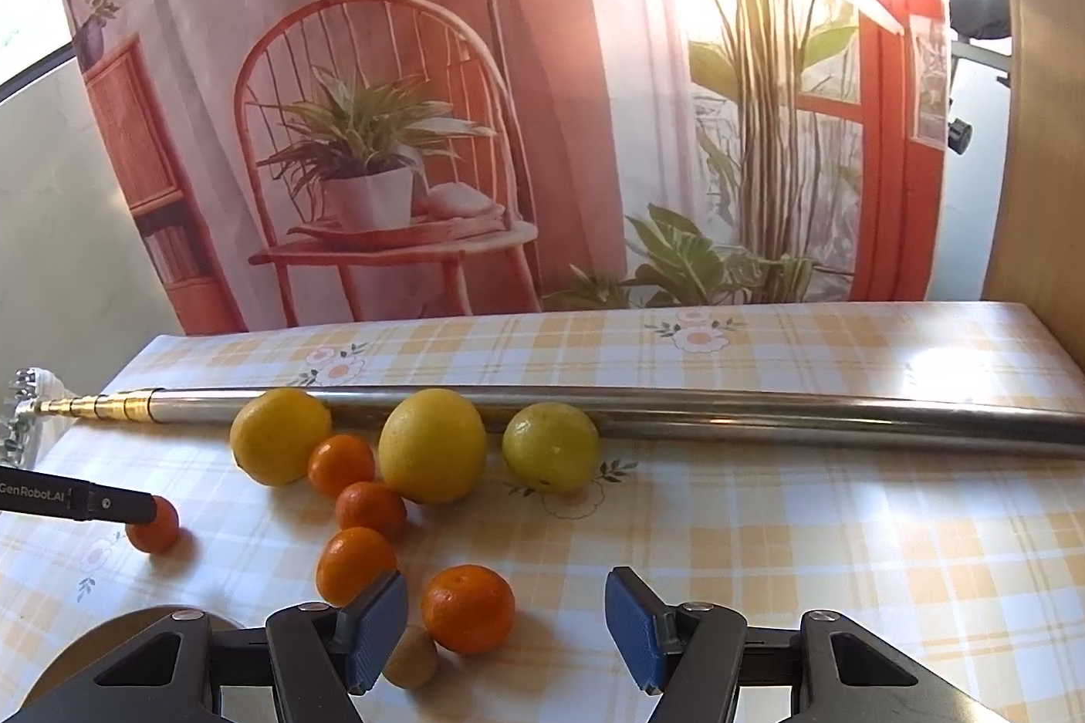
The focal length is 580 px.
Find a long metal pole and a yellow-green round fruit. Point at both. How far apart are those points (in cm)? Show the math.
Long metal pole: pixel (685, 415), depth ~ 28.9 cm
Yellow-green round fruit: pixel (552, 446), depth ~ 27.0 cm
Gap across the image ~ 7.3 cm
Depth gap = 28.9 - 27.0 = 1.9 cm
Total distance = sqrt(gap across the image**2 + depth gap**2) = sqrt(7.3**2 + 1.9**2) = 7.5 cm
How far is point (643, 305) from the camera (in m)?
0.712
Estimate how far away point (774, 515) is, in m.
0.254
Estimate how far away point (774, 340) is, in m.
0.365
